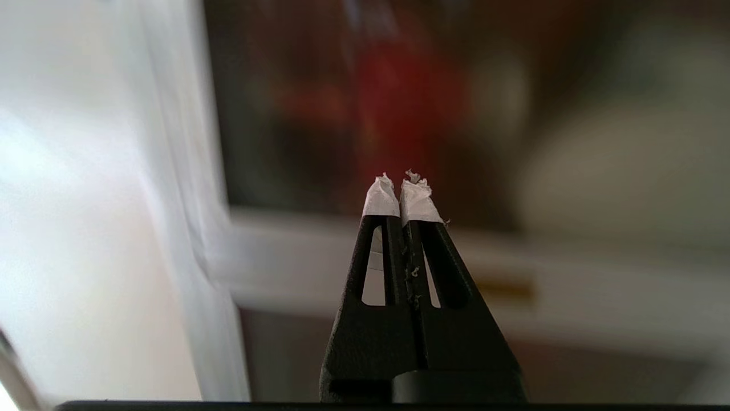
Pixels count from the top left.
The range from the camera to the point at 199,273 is 39.7 cm.
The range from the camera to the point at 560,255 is 36.7 cm.
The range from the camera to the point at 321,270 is 38.8 cm.
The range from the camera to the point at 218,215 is 36.8 cm.
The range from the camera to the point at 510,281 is 38.2 cm.
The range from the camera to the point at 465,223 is 36.8 cm.
